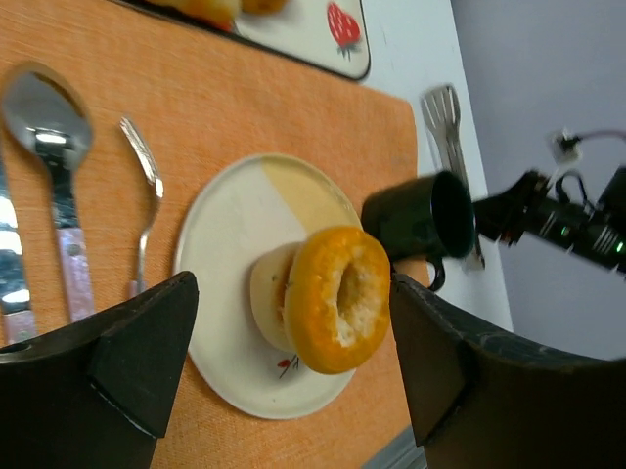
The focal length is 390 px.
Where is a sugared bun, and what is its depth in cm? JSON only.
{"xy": [318, 290], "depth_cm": 23.3}
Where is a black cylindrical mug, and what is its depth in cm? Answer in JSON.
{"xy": [421, 219], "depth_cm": 35.4}
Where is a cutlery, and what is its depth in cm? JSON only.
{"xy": [46, 119], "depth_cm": 20.4}
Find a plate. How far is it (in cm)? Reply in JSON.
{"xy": [268, 200], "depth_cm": 31.0}
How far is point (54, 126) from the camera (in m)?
0.206
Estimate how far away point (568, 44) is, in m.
0.654
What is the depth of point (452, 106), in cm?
55.4
